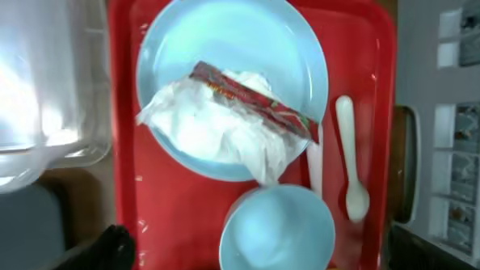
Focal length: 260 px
Input: How far must I translate sideways so my jaws align with the pale blue plate at column 234, row 36?
Output: Maybe 2.4 cm left.
Input: How far must I translate sideways so my jaws align with the red tray at column 121, row 162?
Output: Maybe 12.4 cm left.
Input: How far must I translate sideways so my jaws align with the small blue bowl at column 278, row 234?
Output: Maybe 2.3 cm right.
Input: How far must I translate sideways so my jaws align with the crumpled napkin at column 205, row 132?
Output: Maybe 4.6 cm left.
Input: How far must I translate sideways so my jaws align with the red-and-white wrapper at column 254, row 102?
Output: Maybe 0.3 cm left.
